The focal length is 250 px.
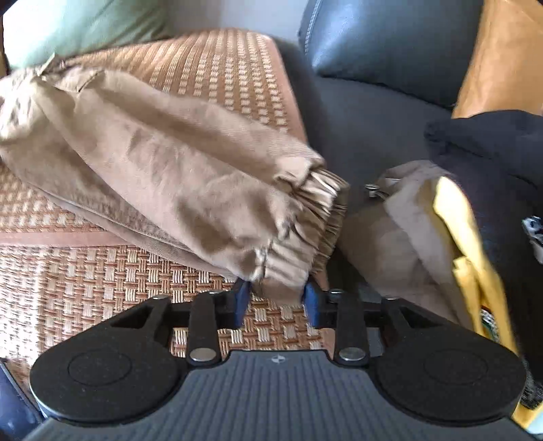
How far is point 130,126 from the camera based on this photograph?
14.1 centimetres

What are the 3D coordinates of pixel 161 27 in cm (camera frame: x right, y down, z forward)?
(-18.6, -31.4, 29.0)

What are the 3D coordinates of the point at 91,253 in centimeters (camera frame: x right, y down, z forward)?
(-13.4, 2.3, 14.7)

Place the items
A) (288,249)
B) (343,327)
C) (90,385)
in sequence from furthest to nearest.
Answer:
(288,249) → (343,327) → (90,385)

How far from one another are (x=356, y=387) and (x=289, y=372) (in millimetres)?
15

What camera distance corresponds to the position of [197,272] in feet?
0.528

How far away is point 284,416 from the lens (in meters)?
0.037

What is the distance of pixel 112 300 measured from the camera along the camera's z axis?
13.9 centimetres

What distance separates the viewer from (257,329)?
0.153 metres

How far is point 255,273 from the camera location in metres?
0.118

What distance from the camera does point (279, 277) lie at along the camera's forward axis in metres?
0.117

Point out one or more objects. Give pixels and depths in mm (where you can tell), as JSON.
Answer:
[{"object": "mat", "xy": [101, 288], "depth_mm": 140}, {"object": "green cushion", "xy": [68, 27]}, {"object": "dark sofa", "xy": [373, 128]}]

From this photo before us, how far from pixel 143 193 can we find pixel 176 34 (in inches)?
14.42

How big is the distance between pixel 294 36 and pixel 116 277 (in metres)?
0.507

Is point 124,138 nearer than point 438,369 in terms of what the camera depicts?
No

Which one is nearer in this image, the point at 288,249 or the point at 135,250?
the point at 288,249

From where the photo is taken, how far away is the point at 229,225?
0.124 m

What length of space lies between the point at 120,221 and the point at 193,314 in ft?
0.348
